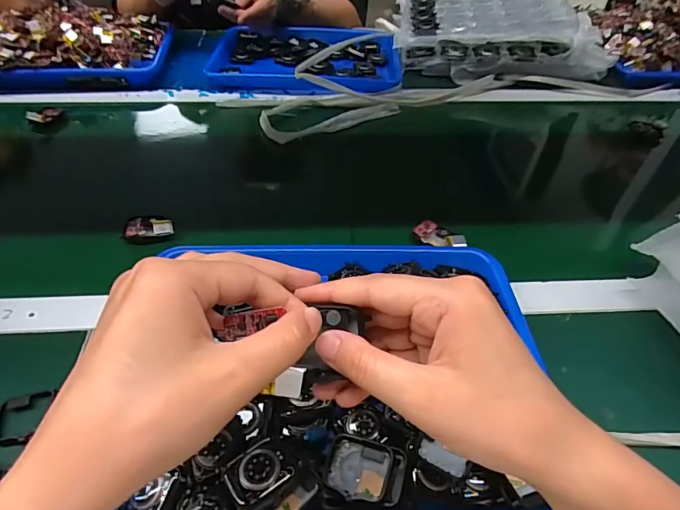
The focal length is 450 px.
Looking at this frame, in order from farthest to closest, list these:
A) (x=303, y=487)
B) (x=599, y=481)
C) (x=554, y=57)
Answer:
(x=554, y=57) > (x=303, y=487) > (x=599, y=481)

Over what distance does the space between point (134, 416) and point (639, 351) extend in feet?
1.378

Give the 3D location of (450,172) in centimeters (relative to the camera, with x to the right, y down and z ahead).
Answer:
(52.8, -39.7, 215.6)

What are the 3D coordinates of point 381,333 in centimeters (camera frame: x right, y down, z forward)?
(2.1, 4.0, 23.0)

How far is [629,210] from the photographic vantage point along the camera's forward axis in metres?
0.905

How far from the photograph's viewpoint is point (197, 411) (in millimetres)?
152

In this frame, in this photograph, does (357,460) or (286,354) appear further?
(357,460)

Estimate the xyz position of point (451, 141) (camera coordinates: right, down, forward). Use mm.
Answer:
(522, -533, 2102)

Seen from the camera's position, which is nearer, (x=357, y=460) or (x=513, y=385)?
(x=513, y=385)

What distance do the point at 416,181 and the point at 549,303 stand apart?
1.812m

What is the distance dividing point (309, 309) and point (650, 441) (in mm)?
317

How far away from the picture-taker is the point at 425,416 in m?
0.181

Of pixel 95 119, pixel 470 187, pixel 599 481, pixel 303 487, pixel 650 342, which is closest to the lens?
pixel 599 481

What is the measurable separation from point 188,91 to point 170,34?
17.9 cm

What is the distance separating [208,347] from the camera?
166mm

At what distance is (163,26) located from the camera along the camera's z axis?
2.791 feet

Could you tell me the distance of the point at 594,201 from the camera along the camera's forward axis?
3.510 feet

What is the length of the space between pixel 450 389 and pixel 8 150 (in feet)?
5.045

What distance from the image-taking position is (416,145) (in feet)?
7.044

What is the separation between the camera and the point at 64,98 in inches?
29.55

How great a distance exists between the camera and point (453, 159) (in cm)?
213.4

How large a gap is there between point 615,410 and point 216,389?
35.5cm

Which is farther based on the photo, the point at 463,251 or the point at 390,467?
the point at 463,251
